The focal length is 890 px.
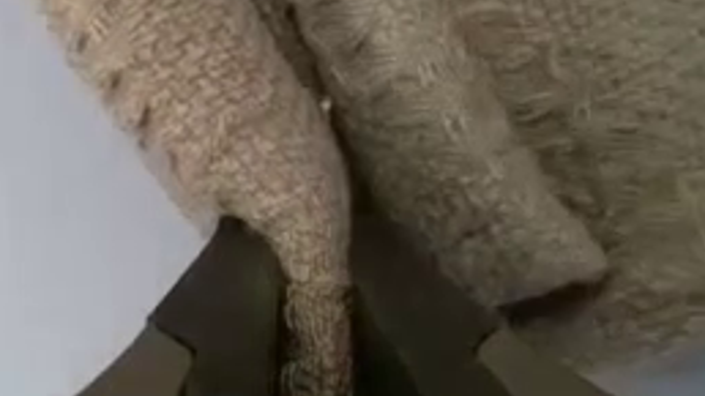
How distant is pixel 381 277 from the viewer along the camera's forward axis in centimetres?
9.0

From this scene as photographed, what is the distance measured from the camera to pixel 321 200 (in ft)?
0.325

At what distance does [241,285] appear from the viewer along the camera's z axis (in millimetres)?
84

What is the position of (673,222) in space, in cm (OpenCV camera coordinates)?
(4.0, 0.3, 12.2)

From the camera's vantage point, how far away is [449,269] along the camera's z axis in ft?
0.386

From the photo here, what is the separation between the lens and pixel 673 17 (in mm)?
117

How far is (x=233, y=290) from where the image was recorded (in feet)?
0.272

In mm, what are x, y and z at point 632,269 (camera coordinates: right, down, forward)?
(36, 9, 124)

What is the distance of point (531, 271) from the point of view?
11.7 cm

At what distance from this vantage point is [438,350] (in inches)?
2.99

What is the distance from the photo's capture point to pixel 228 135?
100 millimetres
